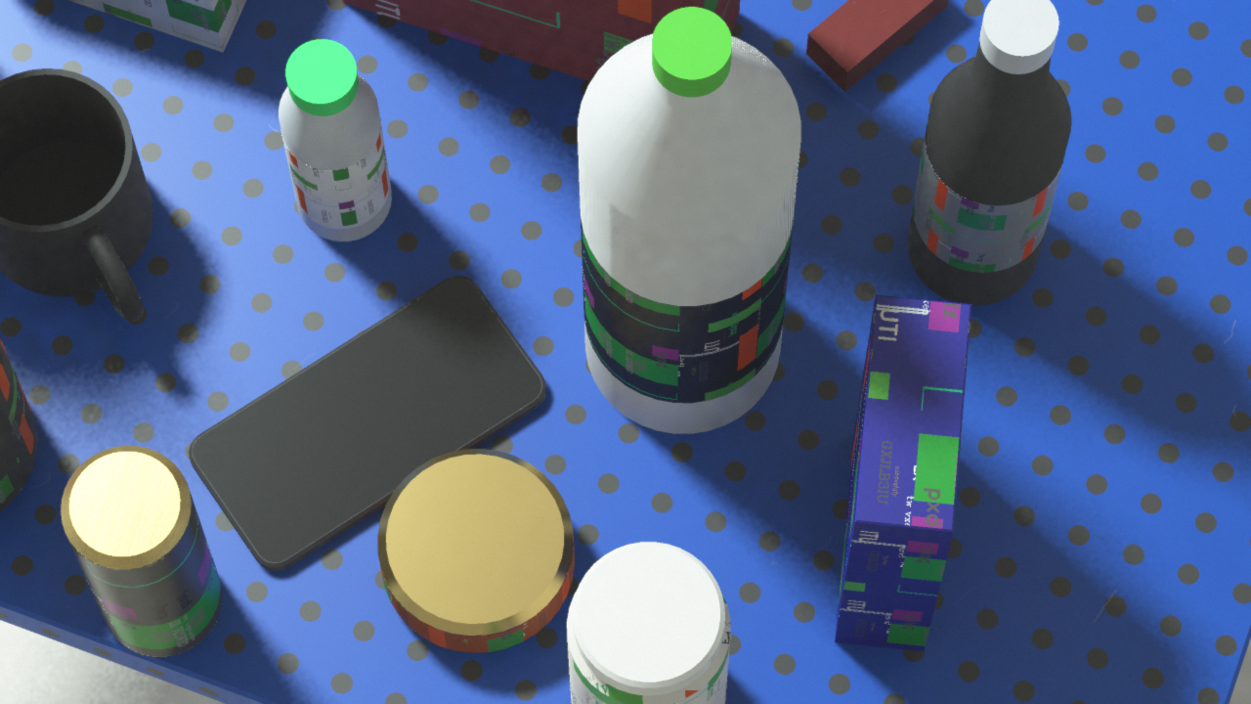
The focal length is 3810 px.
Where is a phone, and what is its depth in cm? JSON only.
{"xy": [366, 421], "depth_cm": 169.4}
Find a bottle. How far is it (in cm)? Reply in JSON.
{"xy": [686, 223], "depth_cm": 148.0}
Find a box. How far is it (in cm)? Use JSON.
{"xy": [903, 472], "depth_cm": 151.6}
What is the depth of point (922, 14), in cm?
175.6
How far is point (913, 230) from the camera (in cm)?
170.3
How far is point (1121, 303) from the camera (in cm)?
172.2
